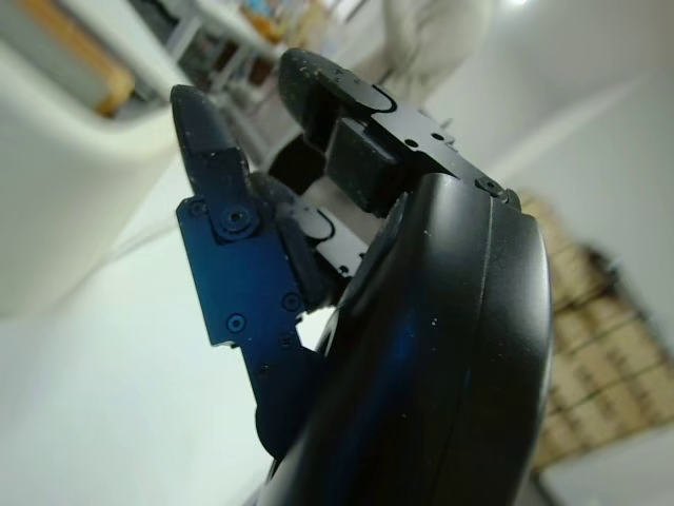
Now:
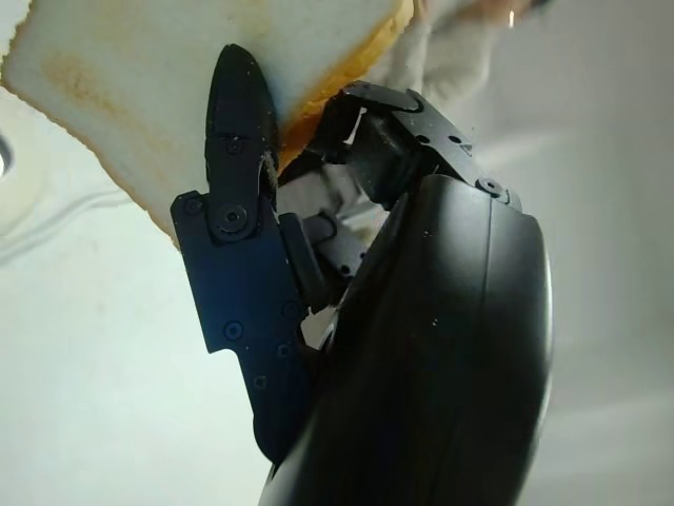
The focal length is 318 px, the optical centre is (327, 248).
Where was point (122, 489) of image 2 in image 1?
hidden
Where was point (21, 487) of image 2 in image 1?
[205, 411]
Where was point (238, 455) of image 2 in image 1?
hidden
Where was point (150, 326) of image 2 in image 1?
hidden
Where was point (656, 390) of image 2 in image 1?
out of view
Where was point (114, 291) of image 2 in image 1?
hidden
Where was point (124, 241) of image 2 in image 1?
hidden
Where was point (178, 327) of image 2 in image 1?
hidden
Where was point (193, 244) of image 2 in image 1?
on the gripper
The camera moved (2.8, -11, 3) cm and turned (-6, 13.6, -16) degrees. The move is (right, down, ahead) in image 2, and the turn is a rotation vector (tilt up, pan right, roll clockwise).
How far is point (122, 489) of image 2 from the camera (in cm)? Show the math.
In image 1: hidden, so can't triangulate
Depth by eye ≈ 30.3 cm
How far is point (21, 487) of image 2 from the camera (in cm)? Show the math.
In image 1: (205, 411)
Lens distortion: too large to triangulate
Depth by eye ≈ 22.8 cm
